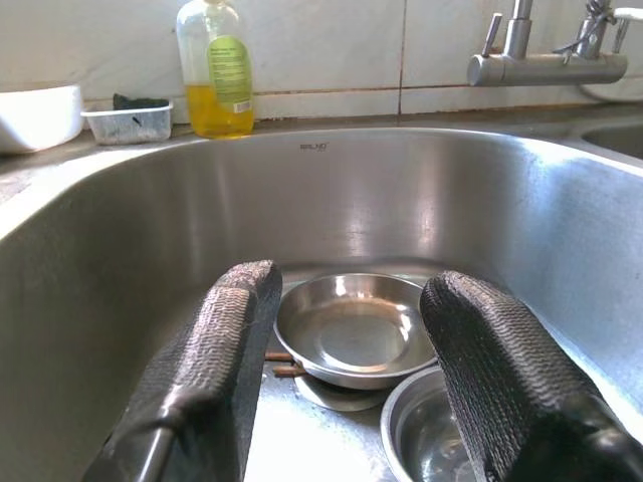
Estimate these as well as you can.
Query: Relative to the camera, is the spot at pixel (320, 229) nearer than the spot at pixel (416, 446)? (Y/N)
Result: N
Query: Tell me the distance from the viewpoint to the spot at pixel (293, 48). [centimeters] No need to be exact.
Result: ~47 centimetres
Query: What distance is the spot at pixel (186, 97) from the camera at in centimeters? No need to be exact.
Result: ~46 centimetres
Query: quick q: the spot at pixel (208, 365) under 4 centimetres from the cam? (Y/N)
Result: N
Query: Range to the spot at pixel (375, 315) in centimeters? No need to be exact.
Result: ~46 centimetres
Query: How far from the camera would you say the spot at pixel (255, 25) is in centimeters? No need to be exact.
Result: ~45 centimetres
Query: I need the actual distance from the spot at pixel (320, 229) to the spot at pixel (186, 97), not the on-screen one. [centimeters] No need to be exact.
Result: ~21 centimetres
